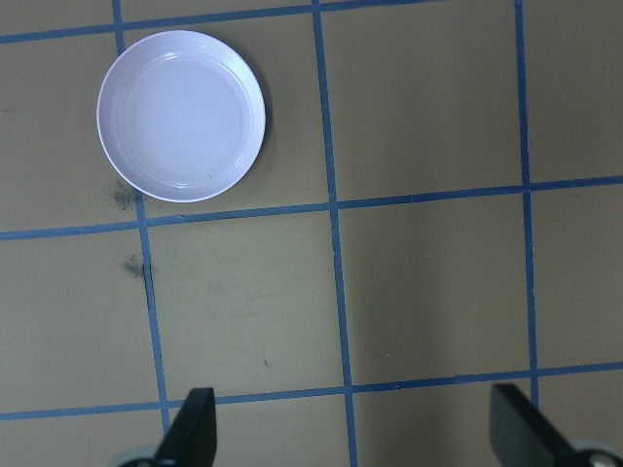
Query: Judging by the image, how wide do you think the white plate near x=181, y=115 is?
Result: About 7.8 inches
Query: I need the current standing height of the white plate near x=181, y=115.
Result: About 0.9 inches
